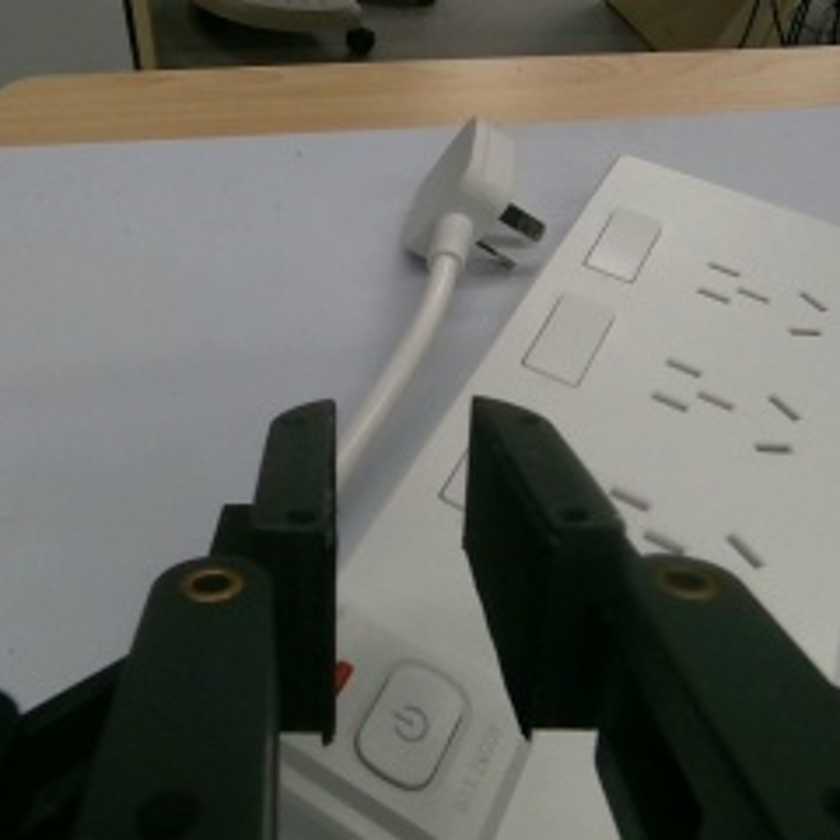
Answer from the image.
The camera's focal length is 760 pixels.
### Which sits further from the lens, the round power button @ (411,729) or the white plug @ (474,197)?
white plug

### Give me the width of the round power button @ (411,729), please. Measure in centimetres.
1.4

